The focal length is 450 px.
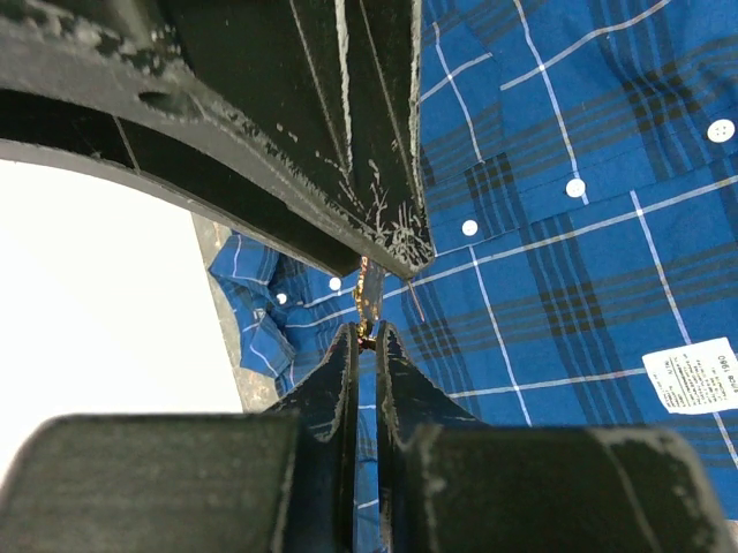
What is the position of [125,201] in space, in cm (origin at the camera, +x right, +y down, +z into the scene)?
(-32.3, -10.0, 57.9)

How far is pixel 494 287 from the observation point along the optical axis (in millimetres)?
365

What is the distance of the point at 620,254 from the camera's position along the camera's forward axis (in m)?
0.308

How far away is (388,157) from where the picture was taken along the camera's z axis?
112 millimetres

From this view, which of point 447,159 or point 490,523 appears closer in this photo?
point 490,523

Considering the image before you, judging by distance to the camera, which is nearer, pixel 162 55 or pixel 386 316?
pixel 162 55

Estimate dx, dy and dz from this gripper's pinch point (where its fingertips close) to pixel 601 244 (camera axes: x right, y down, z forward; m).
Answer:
(0.160, -0.042, 0.165)

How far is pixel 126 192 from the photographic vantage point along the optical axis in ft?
1.911

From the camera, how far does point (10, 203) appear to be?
0.485 metres

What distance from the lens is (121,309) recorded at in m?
0.550

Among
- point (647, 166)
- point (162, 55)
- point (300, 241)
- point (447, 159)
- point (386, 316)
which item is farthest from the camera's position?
point (386, 316)

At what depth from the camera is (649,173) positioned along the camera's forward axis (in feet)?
0.950

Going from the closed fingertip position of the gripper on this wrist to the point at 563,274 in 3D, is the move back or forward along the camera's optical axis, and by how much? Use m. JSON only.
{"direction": "forward", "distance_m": 0.182}

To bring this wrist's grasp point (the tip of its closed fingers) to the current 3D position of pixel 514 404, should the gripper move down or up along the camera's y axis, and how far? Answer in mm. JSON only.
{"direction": "down", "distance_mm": 85}

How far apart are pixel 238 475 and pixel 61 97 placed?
0.225ft

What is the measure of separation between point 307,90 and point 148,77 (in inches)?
1.43

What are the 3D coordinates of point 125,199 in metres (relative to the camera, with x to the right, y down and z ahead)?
(-0.324, -0.101, 0.580)

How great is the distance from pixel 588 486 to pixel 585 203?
0.321 metres

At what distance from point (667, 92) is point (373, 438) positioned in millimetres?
373

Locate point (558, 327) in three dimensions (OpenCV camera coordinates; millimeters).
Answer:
(137, 37, 338)

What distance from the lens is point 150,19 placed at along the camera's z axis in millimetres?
62

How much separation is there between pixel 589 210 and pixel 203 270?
1.627 feet

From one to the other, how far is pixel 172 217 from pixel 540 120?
1.644 feet

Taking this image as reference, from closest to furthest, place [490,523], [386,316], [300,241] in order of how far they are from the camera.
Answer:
[490,523] < [300,241] < [386,316]

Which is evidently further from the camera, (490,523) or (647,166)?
(647,166)

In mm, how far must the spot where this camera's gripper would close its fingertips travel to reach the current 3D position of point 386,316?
279

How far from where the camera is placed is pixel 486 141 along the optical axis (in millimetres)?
351
